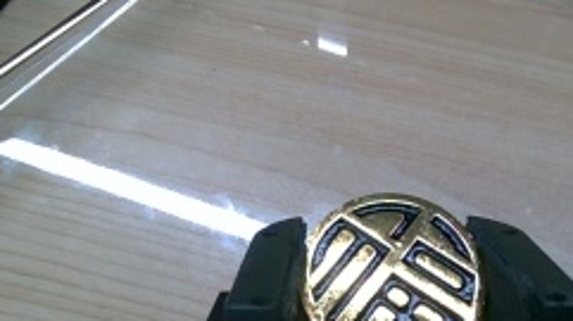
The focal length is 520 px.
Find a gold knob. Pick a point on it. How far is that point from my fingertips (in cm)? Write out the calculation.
Where the fingertips would meet: at (382, 251), depth ~ 11.2 cm
Gold knob: at (393, 281), depth ~ 8.5 cm
Forward = object depth - fingertip depth = 8.5 - 11.2 = -2.7 cm
Right of the fingertips ~ 0.0 cm
Down from the fingertips ~ 0.4 cm
Total distance = sqrt(forward**2 + right**2 + down**2) = sqrt((-2.7)**2 + 0.0**2 + 0.4**2) = 2.7 cm
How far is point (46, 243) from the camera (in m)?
0.137
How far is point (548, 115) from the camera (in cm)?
14.5
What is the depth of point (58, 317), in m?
0.128
